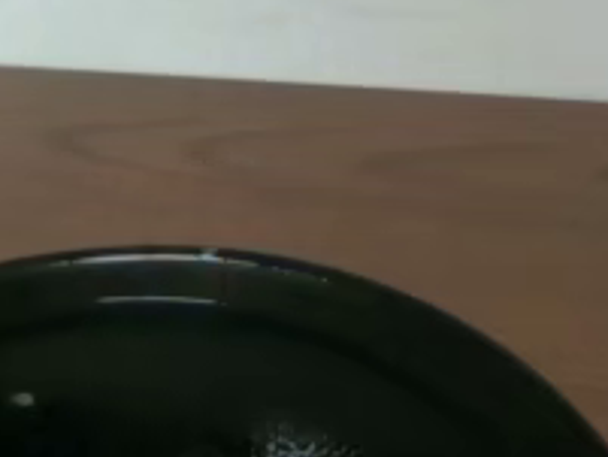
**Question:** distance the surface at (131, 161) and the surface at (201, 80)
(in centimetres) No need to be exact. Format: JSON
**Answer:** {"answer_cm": 12}

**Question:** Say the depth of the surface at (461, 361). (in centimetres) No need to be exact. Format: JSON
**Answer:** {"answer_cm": 36}

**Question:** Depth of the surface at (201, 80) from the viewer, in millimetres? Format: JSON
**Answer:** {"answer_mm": 643}

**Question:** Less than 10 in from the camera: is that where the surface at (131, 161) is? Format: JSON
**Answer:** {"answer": false}

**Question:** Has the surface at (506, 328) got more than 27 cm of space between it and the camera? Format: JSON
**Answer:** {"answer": true}

